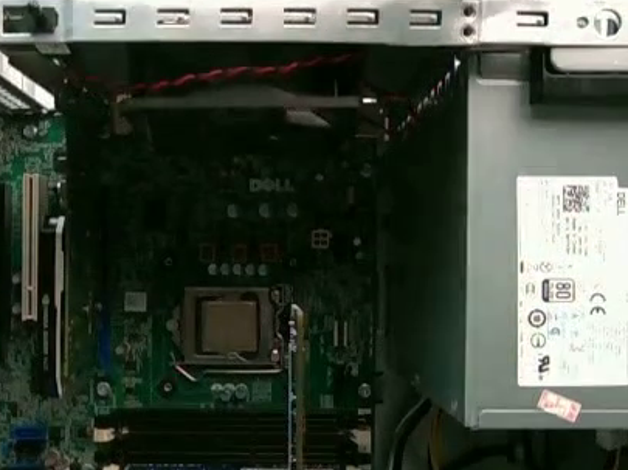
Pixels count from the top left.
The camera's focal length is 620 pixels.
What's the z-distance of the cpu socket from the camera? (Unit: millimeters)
365 mm
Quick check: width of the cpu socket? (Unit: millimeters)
55 mm
